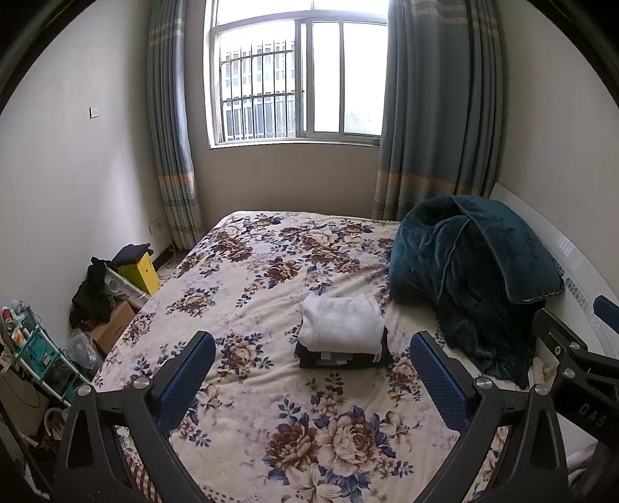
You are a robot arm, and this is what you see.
the white garment @ <336, 324>_width:
24 centimeters.
the white garment @ <336, 324> vs the floral blanket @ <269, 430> farther:
The white garment.
distance from camera to the dark teal garment @ <465, 254>:
86 centimeters.
